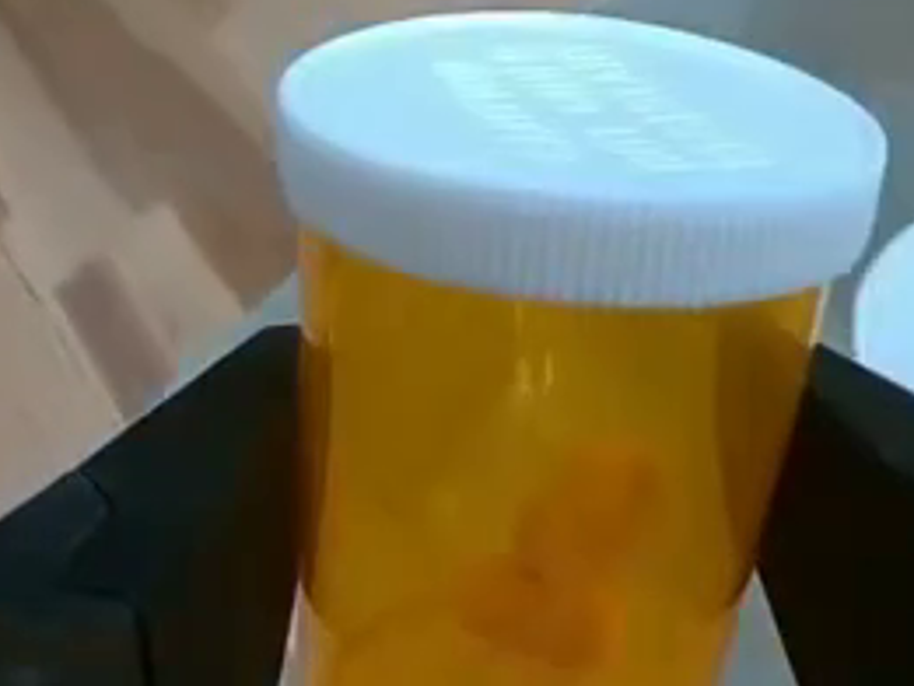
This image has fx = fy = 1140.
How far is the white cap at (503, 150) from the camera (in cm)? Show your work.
Actual size ≈ 4.2 cm
Opposite edges: (281, 125), (876, 192)
Size in the image = √((876 - 281)² + (192 - 125)²) = 599 px
Distance from the camera = focal length × actual size / size in the image = 1140 × 4.2 / 599 = 8.0 cm
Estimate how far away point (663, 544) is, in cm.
8.4
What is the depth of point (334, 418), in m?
0.087
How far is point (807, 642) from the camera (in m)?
0.087
